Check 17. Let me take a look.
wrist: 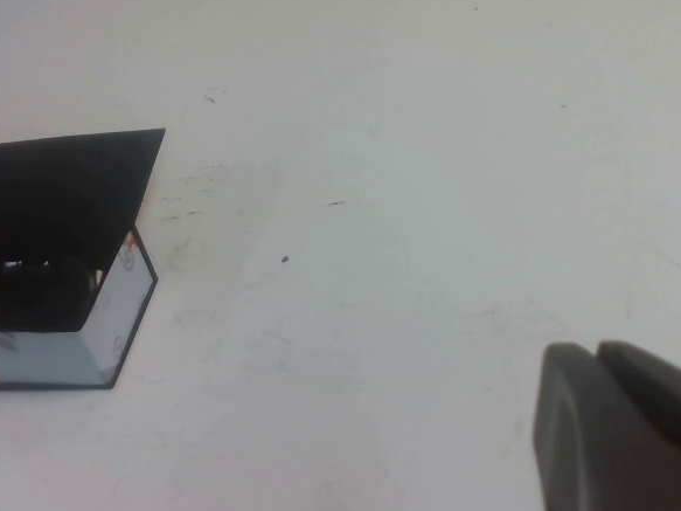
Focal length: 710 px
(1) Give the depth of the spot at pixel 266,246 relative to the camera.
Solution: roughly 14.3 inches
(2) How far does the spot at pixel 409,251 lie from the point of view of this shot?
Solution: roughly 13.5 inches
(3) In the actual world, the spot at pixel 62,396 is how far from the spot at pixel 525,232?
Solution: roughly 8.8 inches
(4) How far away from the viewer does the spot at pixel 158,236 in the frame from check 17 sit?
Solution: roughly 15.0 inches
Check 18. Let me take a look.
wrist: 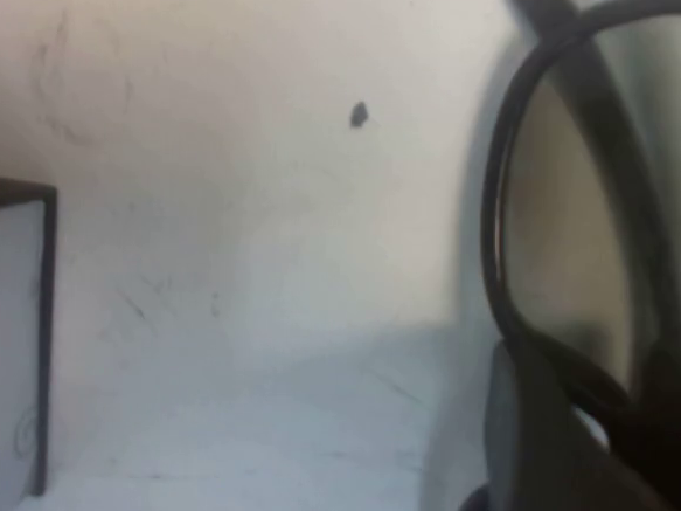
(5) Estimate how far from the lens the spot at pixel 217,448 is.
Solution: roughly 6.0 inches
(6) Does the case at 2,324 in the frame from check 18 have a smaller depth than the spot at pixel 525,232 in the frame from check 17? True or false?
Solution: true
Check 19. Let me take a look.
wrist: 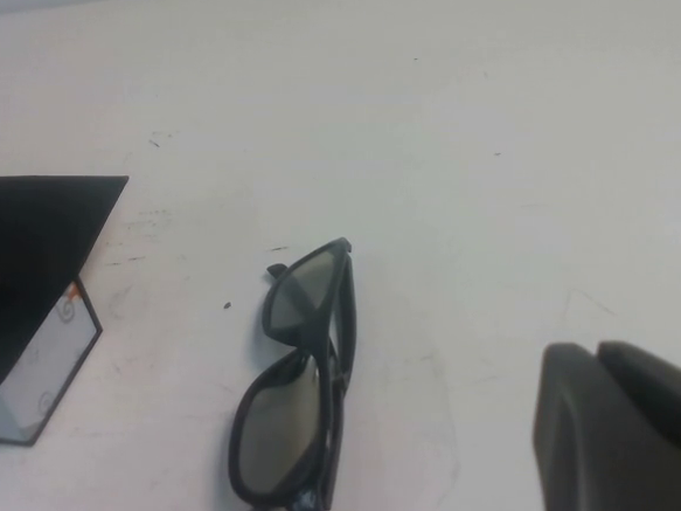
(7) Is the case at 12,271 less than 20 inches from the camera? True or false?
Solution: true
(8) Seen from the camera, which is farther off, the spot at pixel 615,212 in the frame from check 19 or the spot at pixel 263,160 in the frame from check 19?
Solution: the spot at pixel 263,160 in the frame from check 19
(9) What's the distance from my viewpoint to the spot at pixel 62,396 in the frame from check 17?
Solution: roughly 12.2 inches
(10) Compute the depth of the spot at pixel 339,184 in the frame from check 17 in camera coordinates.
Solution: roughly 15.3 inches
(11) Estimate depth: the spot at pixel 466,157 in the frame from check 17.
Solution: roughly 15.3 inches
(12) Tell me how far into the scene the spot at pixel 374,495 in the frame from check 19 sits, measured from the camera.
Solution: roughly 10.4 inches
